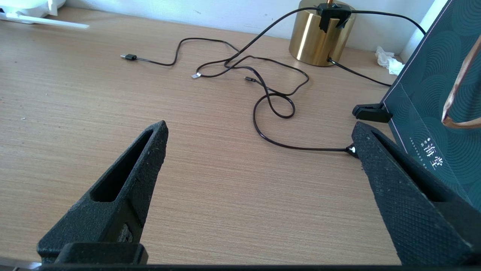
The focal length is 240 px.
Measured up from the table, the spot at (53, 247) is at 209 mm.
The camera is 277 mm above the table.
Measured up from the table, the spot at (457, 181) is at 65 mm.
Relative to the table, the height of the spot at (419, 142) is 41 mm.
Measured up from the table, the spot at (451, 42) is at 158 mm.
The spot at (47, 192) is 0 mm above the table.
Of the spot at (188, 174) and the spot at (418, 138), the spot at (188, 174) is lower.
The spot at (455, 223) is 219 mm above the table.
